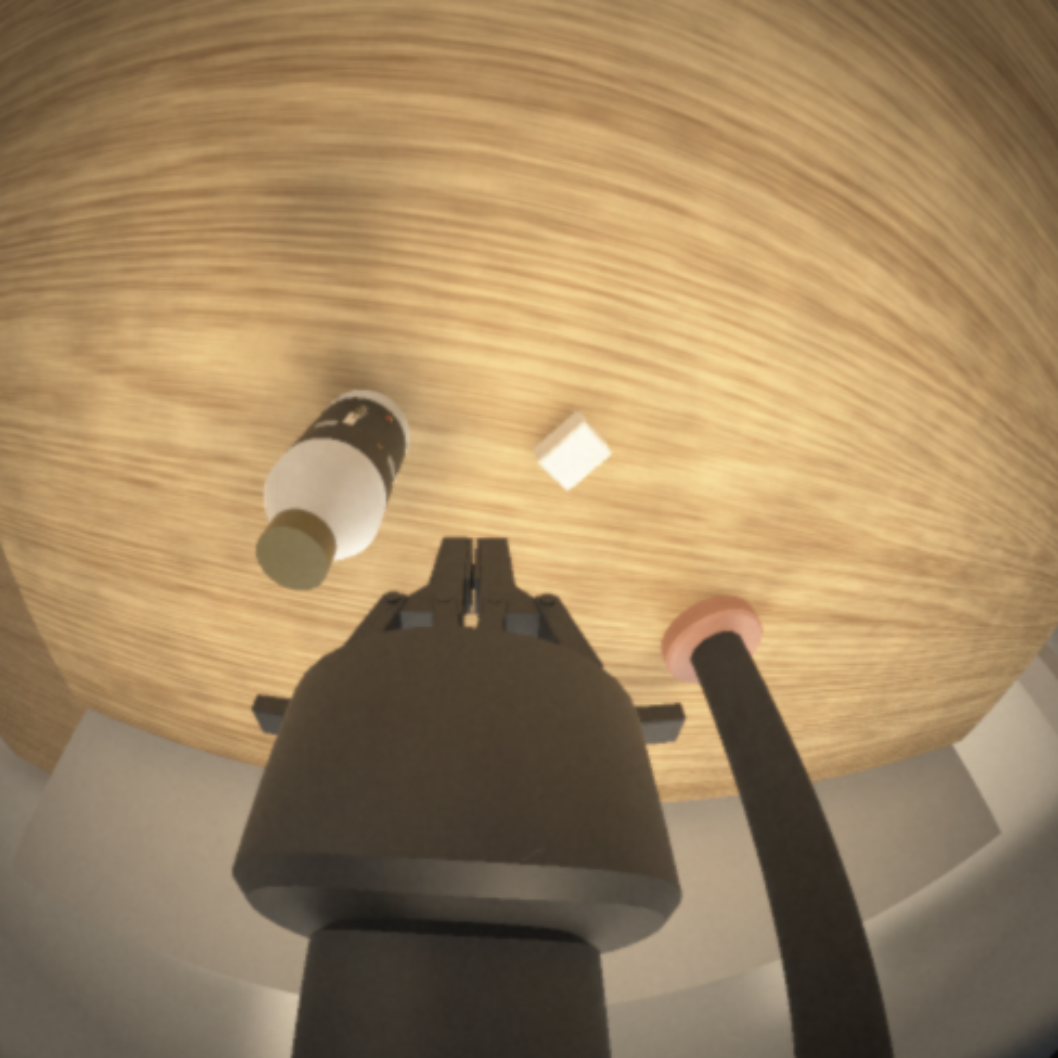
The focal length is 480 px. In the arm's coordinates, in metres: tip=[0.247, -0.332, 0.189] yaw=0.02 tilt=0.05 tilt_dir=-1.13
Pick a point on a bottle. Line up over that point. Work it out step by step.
Bottle: at (332, 488)
Where the gripper would land: (479, 431)
Offset right in the picture ≈ -0.058 m
Offset up in the picture ≈ 0.015 m (as if seen from straight overhead; perspective puts the point's pixel below the landing spot)
Picture right, in the arm's axes = (cos(yaw), sin(yaw)) = (cos(0.02), sin(0.02)) = (1.000, 0.020)
Picture up, in the arm's axes = (-sin(yaw), cos(yaw)) = (-0.020, 1.000)
Move = offset right * picture right + offset up * picture up = -0.058 * (1.000, 0.020) + 0.015 * (-0.020, 1.000) = (-0.058, 0.014) m
Goal = tip + move = (0.247, -0.332) + (-0.058, 0.014) = (0.189, -0.318) m
Length of the move = sqrt((-0.058)^2 + 0.014^2) = 0.060 m
Lined up before moving (within 0.02 m)? 0.060 >= 0.02, so no
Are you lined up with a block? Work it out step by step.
Block: at (571, 452)
Where the gripper would land: (479, 431)
Offset right in the picture ≈ 0.051 m
Offset up in the picture ≈ -0.003 m
Picture right, in the arm's axes = (cos(yaw), sin(yaw)) = (cos(0.02), sin(0.02)) = (1.000, 0.020)
Picture up, in the arm's axes = (-sin(yaw), cos(yaw)) = (-0.020, 1.000)
Move = offset right * picture right + offset up * picture up = 0.051 * (1.000, 0.020) + (-0.003) * (-0.020, 1.000) = (0.051, -0.002) m
Goal = tip + move = (0.247, -0.332) + (0.051, -0.002) = (0.298, -0.334) m
Length of the move = sqrt(0.051^2 + (-0.002)^2) = 0.051 m
Lined up (within 0.02 m)? 0.051 >= 0.02, so no
